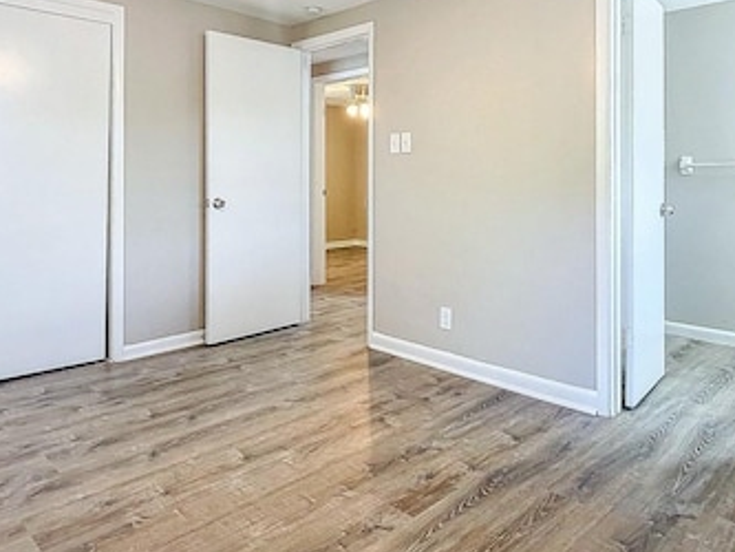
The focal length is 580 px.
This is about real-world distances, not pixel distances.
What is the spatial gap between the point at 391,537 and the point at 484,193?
1.88 m

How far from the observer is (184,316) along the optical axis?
13.2 ft

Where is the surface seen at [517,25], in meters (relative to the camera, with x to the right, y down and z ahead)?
(0.81, -1.36, 2.93)

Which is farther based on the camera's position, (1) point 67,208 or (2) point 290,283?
(2) point 290,283

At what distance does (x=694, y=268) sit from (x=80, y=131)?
427 centimetres

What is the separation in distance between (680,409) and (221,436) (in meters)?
2.20

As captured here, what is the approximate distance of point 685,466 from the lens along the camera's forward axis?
8.00 ft

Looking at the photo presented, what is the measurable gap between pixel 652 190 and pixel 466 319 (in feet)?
4.11

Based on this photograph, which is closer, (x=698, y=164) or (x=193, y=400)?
(x=193, y=400)

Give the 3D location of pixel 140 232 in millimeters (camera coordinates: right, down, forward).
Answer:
(-1443, -305, 3740)

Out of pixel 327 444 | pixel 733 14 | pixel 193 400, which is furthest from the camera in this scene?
pixel 733 14

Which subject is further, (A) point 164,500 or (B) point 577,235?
(B) point 577,235

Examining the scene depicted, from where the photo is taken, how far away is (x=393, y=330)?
3.90 metres

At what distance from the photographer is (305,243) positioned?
449cm

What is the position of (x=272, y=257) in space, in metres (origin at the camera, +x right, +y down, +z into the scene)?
(-0.69, -0.17, 4.32)

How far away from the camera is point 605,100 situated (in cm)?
267

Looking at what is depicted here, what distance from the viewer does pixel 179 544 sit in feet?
6.57

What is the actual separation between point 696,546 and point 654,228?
173 cm

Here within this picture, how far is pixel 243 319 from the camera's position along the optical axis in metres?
4.24

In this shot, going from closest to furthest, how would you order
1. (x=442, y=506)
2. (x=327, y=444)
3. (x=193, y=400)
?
(x=442, y=506)
(x=327, y=444)
(x=193, y=400)

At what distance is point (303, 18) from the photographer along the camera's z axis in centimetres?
413

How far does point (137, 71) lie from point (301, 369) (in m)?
2.12

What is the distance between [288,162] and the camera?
428 centimetres
